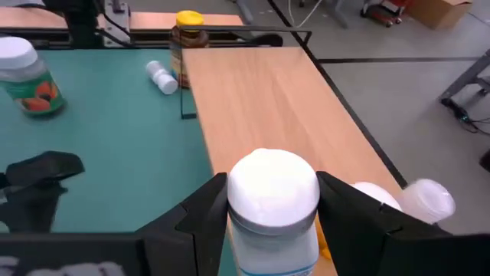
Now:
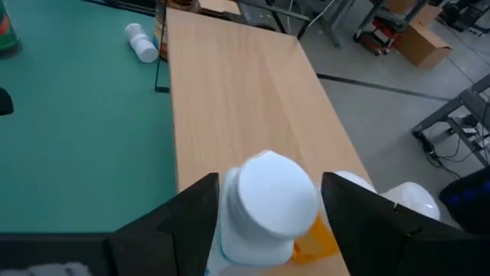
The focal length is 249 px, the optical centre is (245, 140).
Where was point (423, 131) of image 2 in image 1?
[452, 97]
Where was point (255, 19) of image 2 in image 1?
[257, 18]
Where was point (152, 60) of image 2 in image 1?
[174, 91]
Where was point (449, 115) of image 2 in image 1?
[479, 75]
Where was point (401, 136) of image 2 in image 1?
[427, 106]
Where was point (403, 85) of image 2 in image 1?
[422, 52]
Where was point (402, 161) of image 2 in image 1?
[433, 132]
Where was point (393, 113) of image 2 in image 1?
[416, 84]
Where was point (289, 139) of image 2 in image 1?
[309, 149]
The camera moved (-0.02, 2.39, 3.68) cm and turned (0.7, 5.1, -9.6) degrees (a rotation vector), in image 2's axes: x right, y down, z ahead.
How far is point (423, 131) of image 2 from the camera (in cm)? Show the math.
In image 1: (452, 97)
Lens distortion: small
With the camera's turn undone = (452, 97) rotated by (-0.7, -5.1, 9.6) degrees = (420, 134)
Disparity in x = 420 - 423 = -3 px, too small to triangulate
Depth by eye ~ 238.2 cm
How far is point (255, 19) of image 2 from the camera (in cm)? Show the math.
In image 1: (257, 18)
Lens distortion: small
With the camera's turn undone = (257, 18) rotated by (-0.7, -5.1, 9.6) degrees = (255, 24)
Disparity in y = 24 - 19 = 5 px, too small to triangulate
Depth by eye ~ 247.2 cm
